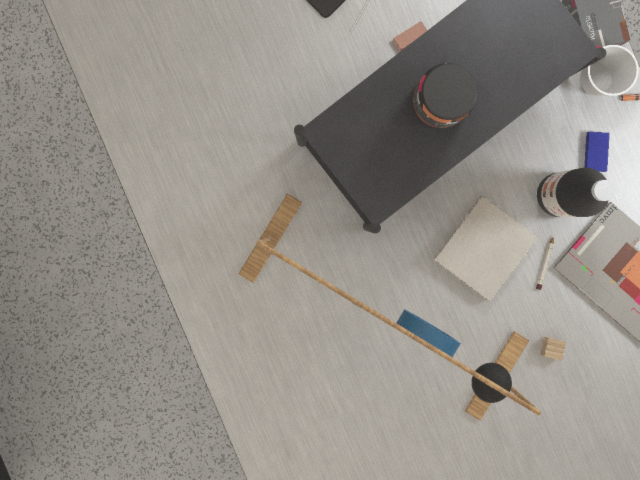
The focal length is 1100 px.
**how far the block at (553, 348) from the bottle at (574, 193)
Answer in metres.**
0.32 m

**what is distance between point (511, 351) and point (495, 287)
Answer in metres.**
0.12 m

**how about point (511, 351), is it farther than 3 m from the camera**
Nope

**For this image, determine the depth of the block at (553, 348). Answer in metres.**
1.84 m

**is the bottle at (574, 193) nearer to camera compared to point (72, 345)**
Yep

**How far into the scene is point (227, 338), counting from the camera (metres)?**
1.87 m

